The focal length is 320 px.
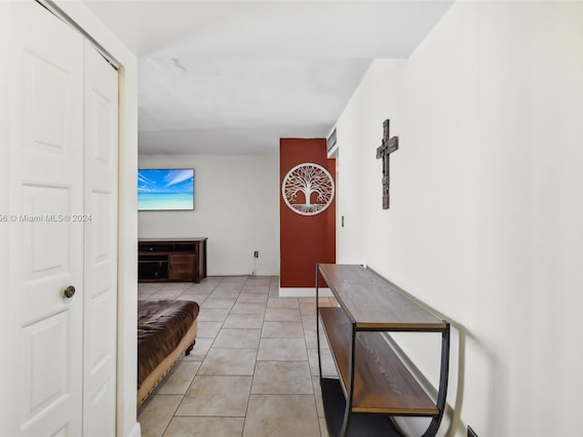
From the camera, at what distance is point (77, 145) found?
3.91 feet

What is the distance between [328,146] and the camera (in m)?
4.43

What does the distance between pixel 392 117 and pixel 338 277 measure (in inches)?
39.3

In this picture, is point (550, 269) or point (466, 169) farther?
point (466, 169)

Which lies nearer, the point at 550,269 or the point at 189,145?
the point at 550,269

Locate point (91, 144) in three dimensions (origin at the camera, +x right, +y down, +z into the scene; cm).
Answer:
(-81, -30, 129)

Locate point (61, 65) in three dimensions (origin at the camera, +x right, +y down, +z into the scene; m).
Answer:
(-0.80, -0.53, 1.11)

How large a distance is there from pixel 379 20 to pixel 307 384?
86.5 inches

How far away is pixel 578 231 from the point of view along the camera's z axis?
0.73 metres

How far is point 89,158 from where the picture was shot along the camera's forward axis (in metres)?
1.27

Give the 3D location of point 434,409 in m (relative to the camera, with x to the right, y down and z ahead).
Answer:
(0.50, 0.68, 1.14)

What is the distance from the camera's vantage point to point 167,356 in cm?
221

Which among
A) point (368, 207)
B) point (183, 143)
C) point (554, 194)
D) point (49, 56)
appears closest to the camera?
point (554, 194)

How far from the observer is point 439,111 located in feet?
4.39

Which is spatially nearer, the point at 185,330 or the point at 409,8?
the point at 409,8

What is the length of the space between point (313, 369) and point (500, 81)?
220 centimetres

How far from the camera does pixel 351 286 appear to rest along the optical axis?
1681 millimetres

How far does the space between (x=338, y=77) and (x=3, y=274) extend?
8.11 ft

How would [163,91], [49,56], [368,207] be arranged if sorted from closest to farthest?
[49,56] → [368,207] → [163,91]

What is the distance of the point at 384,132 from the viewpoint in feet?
6.56

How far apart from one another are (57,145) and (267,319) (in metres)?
2.94

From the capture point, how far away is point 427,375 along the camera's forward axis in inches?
56.3

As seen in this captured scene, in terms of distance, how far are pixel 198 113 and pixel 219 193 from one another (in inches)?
107
